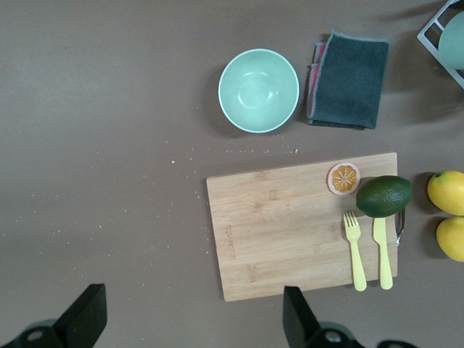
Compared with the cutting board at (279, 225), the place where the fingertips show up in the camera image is lower.
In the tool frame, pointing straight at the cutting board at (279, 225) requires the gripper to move down.
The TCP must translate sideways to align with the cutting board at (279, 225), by 12.2 cm right.
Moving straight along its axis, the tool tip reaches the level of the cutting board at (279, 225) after 36.0 cm.
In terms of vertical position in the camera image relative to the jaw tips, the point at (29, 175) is further up.
